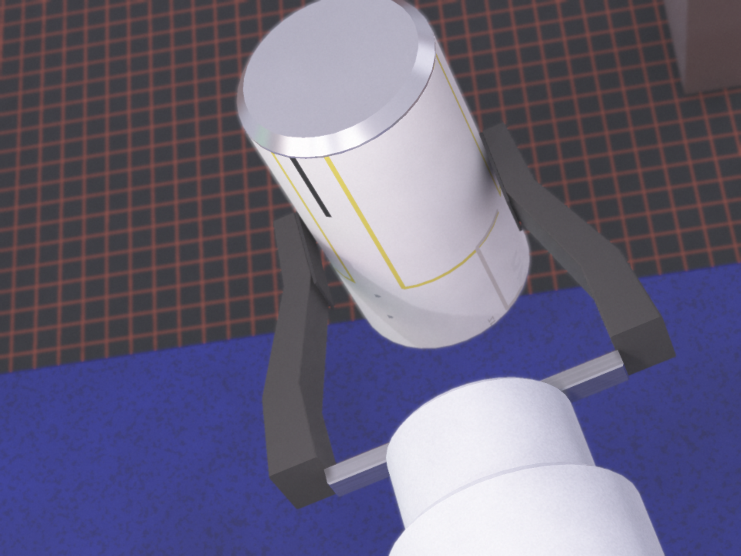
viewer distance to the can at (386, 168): 46.3 cm.
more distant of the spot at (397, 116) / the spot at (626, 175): The spot at (626, 175).
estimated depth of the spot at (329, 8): 48.3 cm.
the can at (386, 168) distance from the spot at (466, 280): 6.9 cm.
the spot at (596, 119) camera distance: 173.7 cm.
